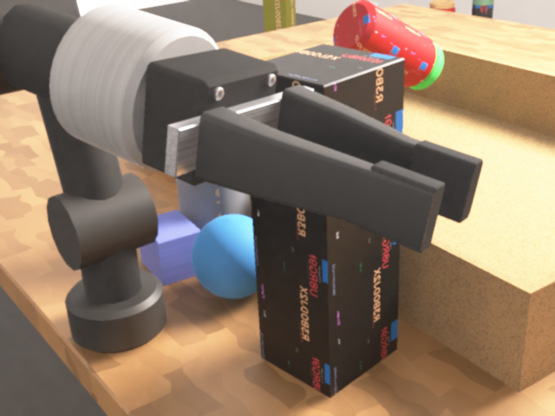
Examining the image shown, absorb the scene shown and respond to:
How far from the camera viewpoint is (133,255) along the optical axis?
0.543 m

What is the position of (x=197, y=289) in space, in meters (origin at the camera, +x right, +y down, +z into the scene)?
(-0.066, 0.067, 0.623)

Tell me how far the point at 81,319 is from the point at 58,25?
255 millimetres

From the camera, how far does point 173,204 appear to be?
0.776m

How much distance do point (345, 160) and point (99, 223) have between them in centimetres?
28.9

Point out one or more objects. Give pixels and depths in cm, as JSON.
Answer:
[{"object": "block", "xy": [171, 249], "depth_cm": 62.1}]

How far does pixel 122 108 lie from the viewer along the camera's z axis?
301 mm

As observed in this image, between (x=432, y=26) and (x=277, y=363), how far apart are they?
1090 millimetres

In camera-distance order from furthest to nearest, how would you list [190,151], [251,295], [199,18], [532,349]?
[199,18]
[251,295]
[532,349]
[190,151]

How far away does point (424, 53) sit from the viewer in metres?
0.874

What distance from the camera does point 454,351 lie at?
1.746 ft

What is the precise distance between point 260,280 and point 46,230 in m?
0.315

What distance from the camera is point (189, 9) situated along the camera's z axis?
5.243 meters

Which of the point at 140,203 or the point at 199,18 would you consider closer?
the point at 140,203

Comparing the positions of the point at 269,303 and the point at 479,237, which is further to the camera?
the point at 479,237

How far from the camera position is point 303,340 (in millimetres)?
492

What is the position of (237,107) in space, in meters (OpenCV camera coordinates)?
(-0.016, -0.040, 0.300)

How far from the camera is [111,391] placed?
1.675 ft
